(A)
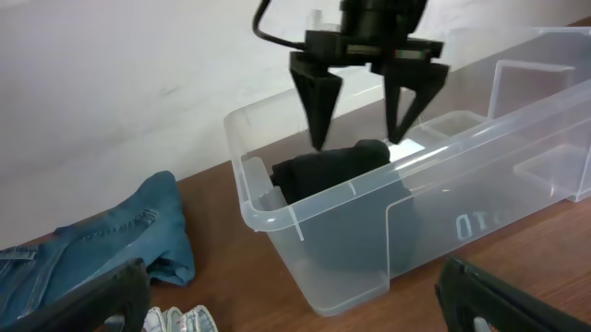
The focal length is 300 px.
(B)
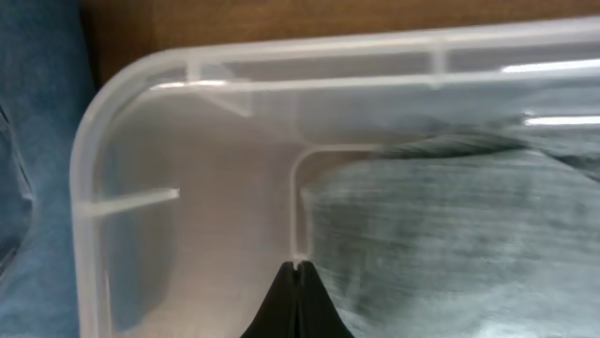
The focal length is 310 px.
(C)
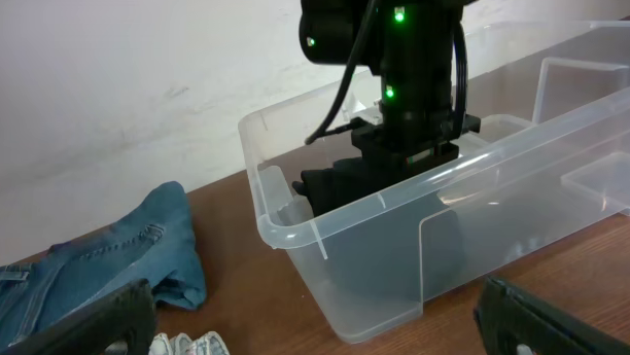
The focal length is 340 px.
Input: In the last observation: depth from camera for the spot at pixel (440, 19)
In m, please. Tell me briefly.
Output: The spot at pixel (440, 19) sits about 0.228 m away.
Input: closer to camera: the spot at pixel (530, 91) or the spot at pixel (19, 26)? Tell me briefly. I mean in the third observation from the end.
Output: The nearer one is the spot at pixel (530, 91).
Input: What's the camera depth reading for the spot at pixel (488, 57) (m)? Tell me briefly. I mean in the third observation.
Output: That's 0.471 m.
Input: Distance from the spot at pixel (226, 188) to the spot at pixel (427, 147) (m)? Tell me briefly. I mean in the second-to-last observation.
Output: The distance is about 0.128 m.
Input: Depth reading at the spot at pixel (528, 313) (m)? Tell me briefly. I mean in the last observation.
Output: Maybe 0.072 m.
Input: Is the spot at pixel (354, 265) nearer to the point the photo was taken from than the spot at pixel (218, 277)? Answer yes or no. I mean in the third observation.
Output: Yes.
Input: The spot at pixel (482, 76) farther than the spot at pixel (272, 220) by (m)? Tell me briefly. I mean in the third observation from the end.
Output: That's about 0.229 m.
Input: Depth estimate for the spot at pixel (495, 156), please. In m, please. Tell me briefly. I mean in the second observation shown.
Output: Maybe 0.156 m.
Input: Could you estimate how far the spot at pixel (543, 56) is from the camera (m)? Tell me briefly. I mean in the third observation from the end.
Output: Around 0.346 m.
